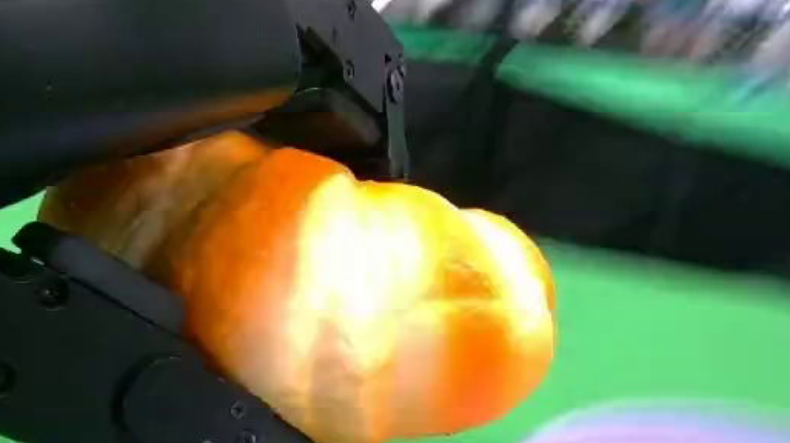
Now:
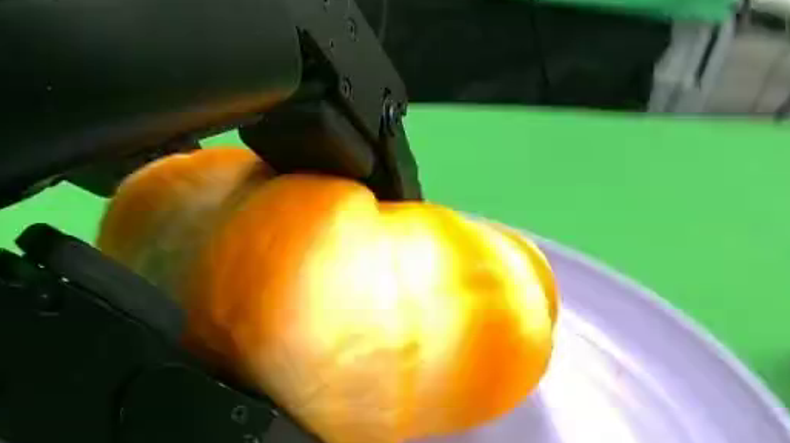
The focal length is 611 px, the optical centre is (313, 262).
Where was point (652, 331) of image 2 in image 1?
out of view
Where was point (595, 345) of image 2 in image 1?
out of view
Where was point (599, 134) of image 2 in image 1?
out of view
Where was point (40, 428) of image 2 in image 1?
on the gripper
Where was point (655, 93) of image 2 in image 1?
out of view
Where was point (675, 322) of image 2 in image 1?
out of view
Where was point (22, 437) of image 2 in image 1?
on the gripper
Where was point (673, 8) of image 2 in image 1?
out of view
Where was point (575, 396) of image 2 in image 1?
out of view
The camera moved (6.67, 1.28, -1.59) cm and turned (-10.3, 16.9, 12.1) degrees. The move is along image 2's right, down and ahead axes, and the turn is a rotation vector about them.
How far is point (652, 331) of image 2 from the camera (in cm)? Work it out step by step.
Match in image 1: out of view, so can't triangulate
Estimated depth ≈ 19.8 cm
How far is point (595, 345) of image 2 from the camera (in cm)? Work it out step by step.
Match in image 1: out of view, so can't triangulate
Estimated depth ≈ 20.6 cm
